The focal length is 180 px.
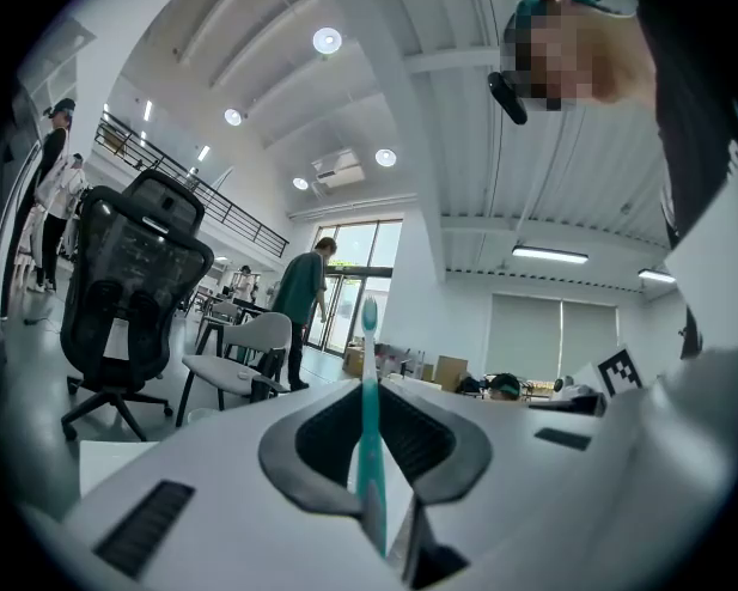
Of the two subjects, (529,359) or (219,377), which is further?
(529,359)

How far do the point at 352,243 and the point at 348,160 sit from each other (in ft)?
7.807

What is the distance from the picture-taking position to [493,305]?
355.9 cm

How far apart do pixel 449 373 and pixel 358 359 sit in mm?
1880

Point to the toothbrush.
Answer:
(369,327)

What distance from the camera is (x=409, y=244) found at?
14.634ft

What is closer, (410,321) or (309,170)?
(410,321)

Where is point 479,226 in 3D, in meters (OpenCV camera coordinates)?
(1.417, -0.881, 2.036)

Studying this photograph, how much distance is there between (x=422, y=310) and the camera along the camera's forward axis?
12.957 feet

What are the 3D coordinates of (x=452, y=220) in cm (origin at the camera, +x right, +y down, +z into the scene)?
(111.8, -99.6, 218.5)

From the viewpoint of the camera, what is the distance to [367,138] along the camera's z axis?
353.0 centimetres

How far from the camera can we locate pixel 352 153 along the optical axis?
12.585 feet

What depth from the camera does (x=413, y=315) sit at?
3997mm

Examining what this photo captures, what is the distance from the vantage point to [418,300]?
4.038 m

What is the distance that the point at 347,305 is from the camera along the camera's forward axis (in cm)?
503.3

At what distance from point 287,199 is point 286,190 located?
30.4 cm

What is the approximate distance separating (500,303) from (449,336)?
1408mm
